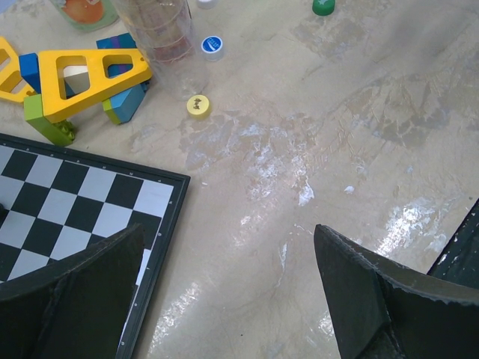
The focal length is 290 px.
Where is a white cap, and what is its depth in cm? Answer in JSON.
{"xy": [212, 45], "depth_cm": 38.3}
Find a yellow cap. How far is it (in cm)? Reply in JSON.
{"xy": [198, 106], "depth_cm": 35.9}
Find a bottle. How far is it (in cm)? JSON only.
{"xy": [160, 28], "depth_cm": 26.2}
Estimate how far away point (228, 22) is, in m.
0.41
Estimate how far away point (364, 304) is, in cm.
8.6
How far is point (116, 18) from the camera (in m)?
0.43
